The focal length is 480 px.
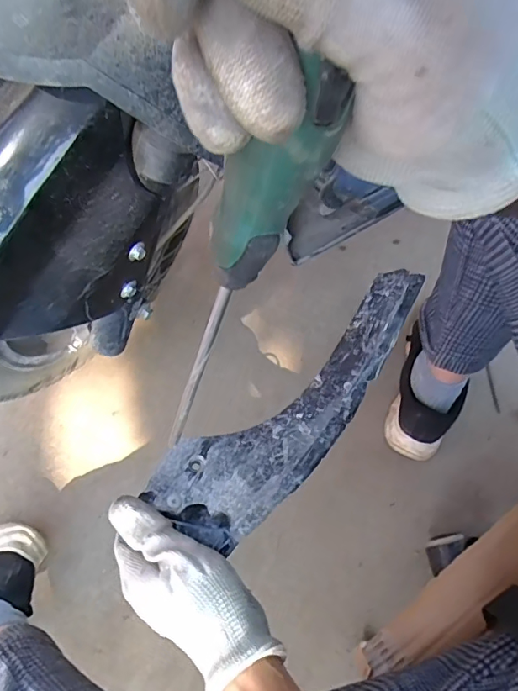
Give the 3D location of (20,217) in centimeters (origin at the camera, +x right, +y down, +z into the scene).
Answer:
(-16.6, -9.0, 33.8)

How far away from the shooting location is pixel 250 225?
156 mm

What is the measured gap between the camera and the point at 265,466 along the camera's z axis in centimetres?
33.9

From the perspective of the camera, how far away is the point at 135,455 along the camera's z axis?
657mm

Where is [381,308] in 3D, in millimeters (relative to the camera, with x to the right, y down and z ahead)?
(86, -26, 339)

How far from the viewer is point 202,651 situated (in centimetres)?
26.2

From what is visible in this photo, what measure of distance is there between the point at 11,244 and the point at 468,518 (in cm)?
61.7

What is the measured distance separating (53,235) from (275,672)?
1.046 ft

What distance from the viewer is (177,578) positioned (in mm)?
274

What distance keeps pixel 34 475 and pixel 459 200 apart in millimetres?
643

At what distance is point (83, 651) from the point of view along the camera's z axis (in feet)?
1.823

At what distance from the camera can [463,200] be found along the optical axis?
0.517ft

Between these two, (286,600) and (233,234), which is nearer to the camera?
(233,234)

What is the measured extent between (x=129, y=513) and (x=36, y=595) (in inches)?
14.76

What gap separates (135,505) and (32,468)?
409 millimetres

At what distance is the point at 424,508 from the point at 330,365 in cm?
39.0

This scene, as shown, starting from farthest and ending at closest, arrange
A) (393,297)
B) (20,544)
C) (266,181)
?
1. (20,544)
2. (393,297)
3. (266,181)

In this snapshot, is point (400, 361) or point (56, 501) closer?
point (56, 501)

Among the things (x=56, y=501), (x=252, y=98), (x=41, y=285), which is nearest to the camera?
(x=252, y=98)

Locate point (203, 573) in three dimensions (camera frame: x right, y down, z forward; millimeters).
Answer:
(-31, 130, 276)

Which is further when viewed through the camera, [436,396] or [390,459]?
[390,459]

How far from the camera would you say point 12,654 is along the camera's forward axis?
40.4cm

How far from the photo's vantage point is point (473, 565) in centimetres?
43.6
